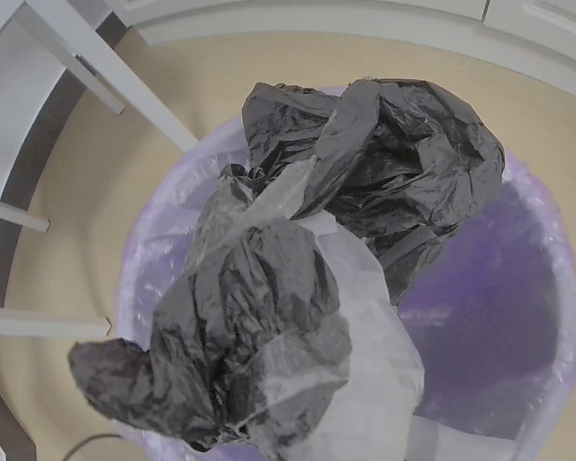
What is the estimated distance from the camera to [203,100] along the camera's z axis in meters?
0.538

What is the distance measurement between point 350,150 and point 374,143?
0.056 feet

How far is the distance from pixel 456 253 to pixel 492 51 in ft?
1.515

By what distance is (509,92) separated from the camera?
0.364 meters

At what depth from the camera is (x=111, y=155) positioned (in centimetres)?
58.1

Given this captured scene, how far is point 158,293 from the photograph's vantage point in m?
0.155

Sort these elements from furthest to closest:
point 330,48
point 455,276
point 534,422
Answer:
point 330,48 → point 455,276 → point 534,422

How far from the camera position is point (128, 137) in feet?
1.898

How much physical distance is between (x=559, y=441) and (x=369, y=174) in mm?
441

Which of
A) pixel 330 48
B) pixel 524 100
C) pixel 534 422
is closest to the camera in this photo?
pixel 534 422

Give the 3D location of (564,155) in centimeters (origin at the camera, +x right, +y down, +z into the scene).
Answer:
(41.8, -14.5, 30.3)

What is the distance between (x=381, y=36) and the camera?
462 millimetres

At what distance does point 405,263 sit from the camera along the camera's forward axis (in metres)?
0.081

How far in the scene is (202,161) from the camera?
15.7cm

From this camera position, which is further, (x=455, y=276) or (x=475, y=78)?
(x=475, y=78)

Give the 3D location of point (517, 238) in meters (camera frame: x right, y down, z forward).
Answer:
(0.109, -0.001, 0.105)

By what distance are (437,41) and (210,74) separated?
43.9cm

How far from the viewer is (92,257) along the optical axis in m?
0.505

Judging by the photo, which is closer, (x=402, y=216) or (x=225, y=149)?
(x=402, y=216)

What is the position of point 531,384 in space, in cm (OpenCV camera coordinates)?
(10.5, 6.4, 7.8)

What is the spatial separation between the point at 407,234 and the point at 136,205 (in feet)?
1.746

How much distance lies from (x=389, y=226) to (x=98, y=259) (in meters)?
0.580

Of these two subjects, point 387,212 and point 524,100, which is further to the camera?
point 524,100
